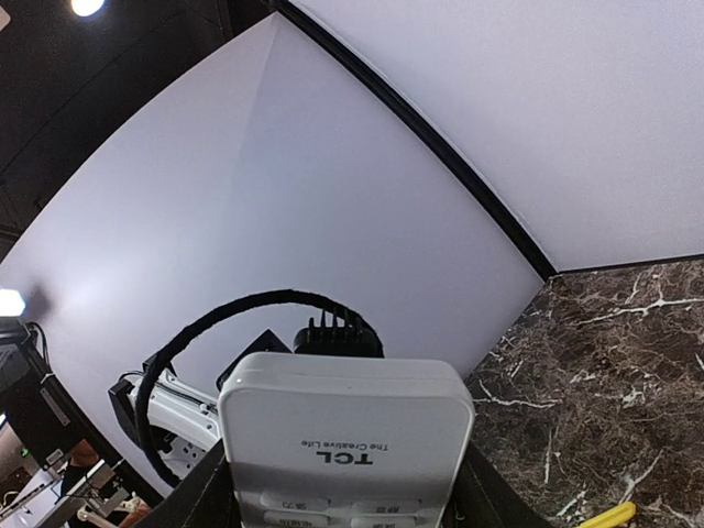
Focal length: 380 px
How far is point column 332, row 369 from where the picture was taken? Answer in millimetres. 80 mm
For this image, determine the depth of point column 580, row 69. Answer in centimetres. 39.6 cm
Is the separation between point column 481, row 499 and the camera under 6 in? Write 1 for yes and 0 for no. 1
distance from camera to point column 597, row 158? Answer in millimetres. 479 mm
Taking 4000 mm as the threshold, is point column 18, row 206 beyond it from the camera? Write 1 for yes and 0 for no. 0
